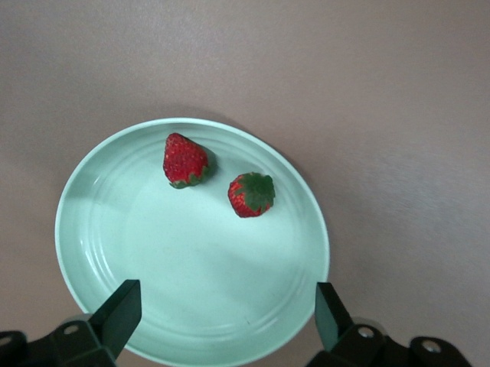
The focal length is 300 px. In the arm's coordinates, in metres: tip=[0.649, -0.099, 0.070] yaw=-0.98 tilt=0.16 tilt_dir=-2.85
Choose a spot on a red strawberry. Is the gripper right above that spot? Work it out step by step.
Red strawberry: pixel (250, 191)
Spot straight below the gripper: (238, 245)
Gap right in the picture ≈ 0.012 m
Gap up in the picture ≈ 0.050 m
Picture right, in the arm's axes = (cos(yaw), sin(yaw)) = (cos(-0.98), sin(-0.98)) = (0.557, -0.830)
Picture up, in the arm's axes = (-sin(yaw), cos(yaw)) = (0.830, 0.557)
Move = gap right × picture right + gap up × picture up = 0.012 × (0.557, -0.830) + 0.050 × (0.830, 0.557) = (0.048, 0.018) m
New position = tip + move = (0.649, -0.099) + (0.048, 0.018) = (0.697, -0.081) m
Length of the move = √(0.048² + 0.018²) = 0.051 m
Lined up (within 0.02 m)? 0.051 ≥ 0.02, so no
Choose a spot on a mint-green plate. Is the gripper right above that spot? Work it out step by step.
Mint-green plate: pixel (228, 280)
Spot straight below the gripper: (238, 245)
Gap right in the picture ≈ -0.008 m
Gap up in the picture ≈ -0.030 m
Picture right, in the arm's axes = (cos(yaw), sin(yaw)) = (cos(-0.98), sin(-0.98)) = (0.557, -0.830)
Picture up, in the arm's axes = (-sin(yaw), cos(yaw)) = (0.830, 0.557)
Move = gap right × picture right + gap up × picture up = -0.008 × (0.557, -0.830) + (-0.030) × (0.830, 0.557) = (-0.029, -0.010) m
New position = tip + move = (0.649, -0.099) + (-0.029, -0.010) = (0.620, -0.109) m
Length of the move = √((-0.029)² + (-0.010)²) = 0.031 m
Lined up (within 0.02 m)? 0.031 ≥ 0.02, so no
